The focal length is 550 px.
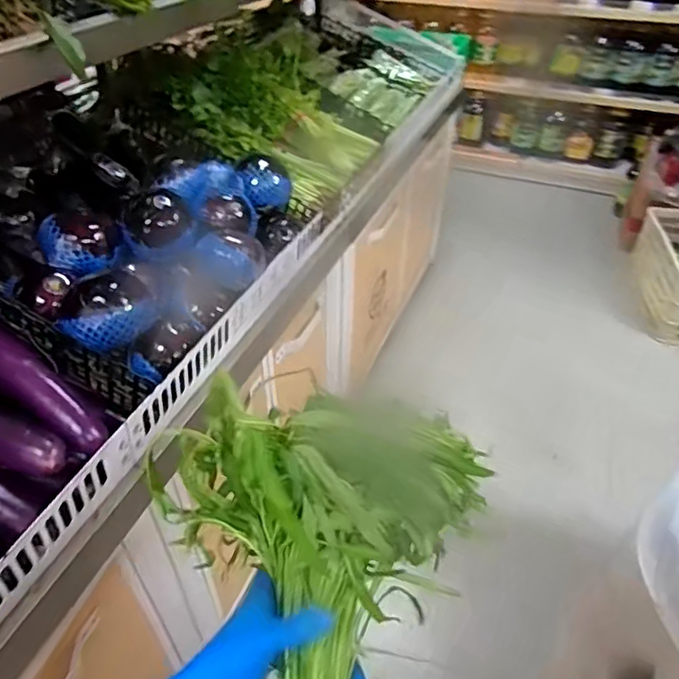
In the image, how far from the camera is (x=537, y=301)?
2750 millimetres

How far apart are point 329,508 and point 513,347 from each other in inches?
94.16

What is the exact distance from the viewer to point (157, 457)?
802 millimetres

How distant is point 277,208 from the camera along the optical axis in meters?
1.15

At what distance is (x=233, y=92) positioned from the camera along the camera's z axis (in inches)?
57.27

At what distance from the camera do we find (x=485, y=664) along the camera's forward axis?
1227 millimetres

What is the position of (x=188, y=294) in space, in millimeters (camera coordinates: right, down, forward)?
(-258, -76, 934)

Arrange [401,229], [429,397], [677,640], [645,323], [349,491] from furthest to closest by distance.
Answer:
[429,397] > [645,323] > [401,229] > [677,640] > [349,491]

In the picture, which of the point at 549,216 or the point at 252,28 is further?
the point at 549,216

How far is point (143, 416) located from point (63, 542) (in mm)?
183

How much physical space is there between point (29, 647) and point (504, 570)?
143.2 cm

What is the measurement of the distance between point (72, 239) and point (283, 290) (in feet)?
1.28

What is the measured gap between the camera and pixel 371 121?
1.59 metres

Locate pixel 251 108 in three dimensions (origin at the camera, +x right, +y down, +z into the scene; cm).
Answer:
(-24.0, -62.5, 150.0)

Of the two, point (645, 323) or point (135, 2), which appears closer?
point (135, 2)

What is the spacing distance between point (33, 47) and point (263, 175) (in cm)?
43.1

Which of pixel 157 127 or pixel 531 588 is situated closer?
pixel 157 127

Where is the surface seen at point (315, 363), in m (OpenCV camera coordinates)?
(-0.064, 0.063, 1.408)

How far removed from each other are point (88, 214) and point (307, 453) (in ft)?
2.23

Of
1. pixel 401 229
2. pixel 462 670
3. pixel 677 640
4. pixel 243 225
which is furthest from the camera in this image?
pixel 401 229

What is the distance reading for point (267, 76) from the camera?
1562 millimetres

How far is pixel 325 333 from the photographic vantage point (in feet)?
4.69

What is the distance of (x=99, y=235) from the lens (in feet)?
3.03
